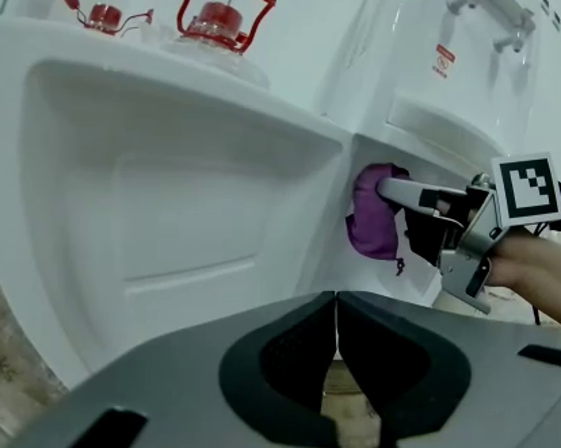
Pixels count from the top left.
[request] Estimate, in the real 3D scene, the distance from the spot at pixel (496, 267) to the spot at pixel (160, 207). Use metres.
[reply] ~0.303 metres
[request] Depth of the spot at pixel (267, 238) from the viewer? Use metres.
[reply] Roughly 0.247 metres.
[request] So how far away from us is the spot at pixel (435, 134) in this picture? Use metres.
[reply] It's about 0.172 metres away.
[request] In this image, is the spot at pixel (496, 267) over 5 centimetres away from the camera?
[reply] Yep
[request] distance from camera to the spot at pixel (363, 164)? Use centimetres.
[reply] 23.8 centimetres from the camera.
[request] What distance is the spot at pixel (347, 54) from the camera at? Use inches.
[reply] 13.8 inches, roughly.
